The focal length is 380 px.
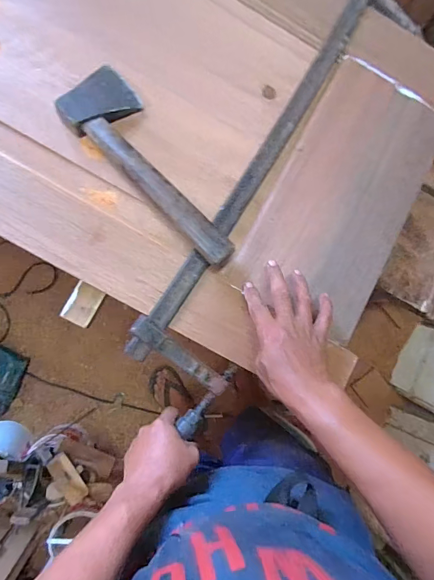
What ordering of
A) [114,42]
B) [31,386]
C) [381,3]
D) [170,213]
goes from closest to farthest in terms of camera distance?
[170,213], [114,42], [381,3], [31,386]

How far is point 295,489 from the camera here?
18.62 inches

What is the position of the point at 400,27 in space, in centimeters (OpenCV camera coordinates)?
(29.6, -42.1, 62.3)

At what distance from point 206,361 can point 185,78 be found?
1.374 feet

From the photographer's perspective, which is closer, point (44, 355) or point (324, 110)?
point (324, 110)

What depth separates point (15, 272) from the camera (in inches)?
50.30

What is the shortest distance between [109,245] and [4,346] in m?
0.93

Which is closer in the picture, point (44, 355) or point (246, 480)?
point (246, 480)

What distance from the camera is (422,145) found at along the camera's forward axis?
2.029 ft

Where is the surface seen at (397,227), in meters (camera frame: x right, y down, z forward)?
(0.281, -0.097, 0.600)

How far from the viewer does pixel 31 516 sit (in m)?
0.94

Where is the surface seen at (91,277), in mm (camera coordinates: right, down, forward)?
(-171, -17, 524)

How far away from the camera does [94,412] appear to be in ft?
4.21

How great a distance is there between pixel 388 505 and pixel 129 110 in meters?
0.58

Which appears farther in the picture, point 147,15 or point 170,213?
point 147,15

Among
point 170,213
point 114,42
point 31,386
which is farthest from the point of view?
point 31,386

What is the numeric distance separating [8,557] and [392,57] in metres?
1.60

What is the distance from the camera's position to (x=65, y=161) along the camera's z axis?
0.54m

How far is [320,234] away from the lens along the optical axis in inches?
22.79

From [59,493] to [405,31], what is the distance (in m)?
1.23

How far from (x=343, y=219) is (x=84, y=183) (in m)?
0.39

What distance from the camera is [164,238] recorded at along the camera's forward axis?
54.8 cm

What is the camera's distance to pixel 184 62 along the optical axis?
57.9 cm
